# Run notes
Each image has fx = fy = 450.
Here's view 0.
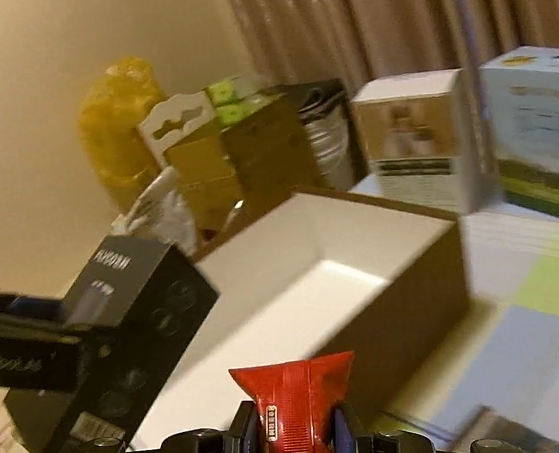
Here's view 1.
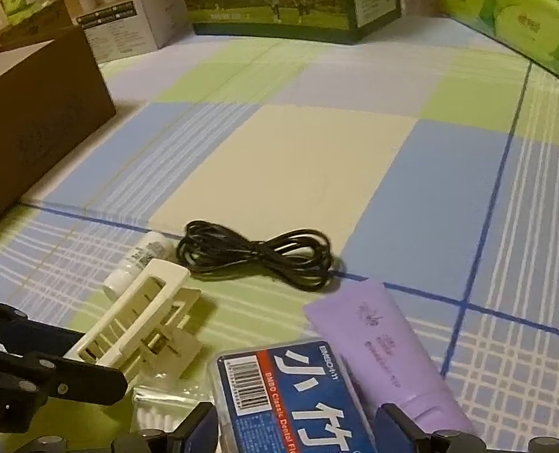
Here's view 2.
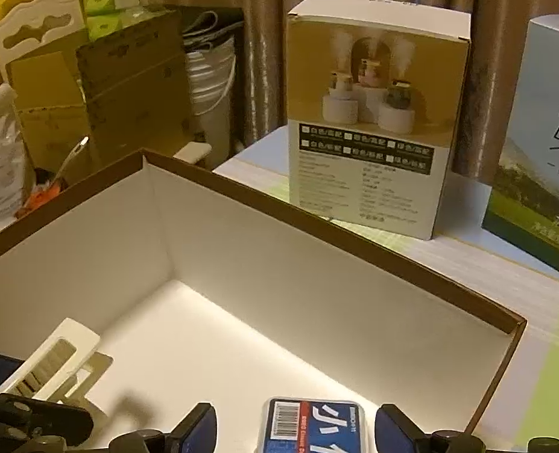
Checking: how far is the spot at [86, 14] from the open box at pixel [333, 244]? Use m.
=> 1.25 m
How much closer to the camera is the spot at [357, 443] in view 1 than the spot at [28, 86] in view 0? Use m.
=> 1.32 m
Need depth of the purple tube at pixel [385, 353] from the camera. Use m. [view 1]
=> 0.18 m
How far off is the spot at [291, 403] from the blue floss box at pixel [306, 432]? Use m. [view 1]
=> 0.01 m
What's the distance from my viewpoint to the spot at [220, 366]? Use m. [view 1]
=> 0.15 m
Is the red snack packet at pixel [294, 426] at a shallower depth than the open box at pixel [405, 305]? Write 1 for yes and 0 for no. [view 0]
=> 1
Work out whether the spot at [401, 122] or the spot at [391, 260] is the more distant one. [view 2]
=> the spot at [401, 122]
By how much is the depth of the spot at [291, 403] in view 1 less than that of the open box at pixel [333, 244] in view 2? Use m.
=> 0.07 m
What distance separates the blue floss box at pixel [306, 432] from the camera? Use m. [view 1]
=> 0.13 m
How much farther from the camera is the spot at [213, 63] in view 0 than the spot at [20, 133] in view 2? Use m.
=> 1.09 m
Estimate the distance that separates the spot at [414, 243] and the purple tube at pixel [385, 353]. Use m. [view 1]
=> 0.09 m
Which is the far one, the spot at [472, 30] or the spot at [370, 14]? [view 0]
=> the spot at [370, 14]
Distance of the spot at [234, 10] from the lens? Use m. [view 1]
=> 0.56 m
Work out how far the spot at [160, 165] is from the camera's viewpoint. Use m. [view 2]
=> 0.28 m
